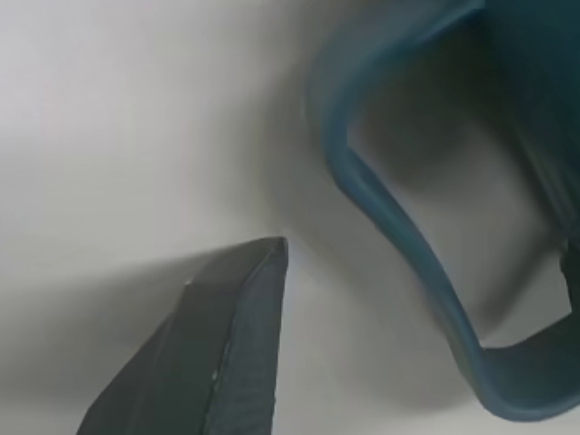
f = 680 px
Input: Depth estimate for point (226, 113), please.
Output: 0.101 m
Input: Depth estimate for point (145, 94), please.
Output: 0.097 m
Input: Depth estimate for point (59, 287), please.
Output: 0.101 m
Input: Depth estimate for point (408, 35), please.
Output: 0.086 m
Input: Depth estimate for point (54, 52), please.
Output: 0.092 m
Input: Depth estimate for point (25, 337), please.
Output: 0.101 m
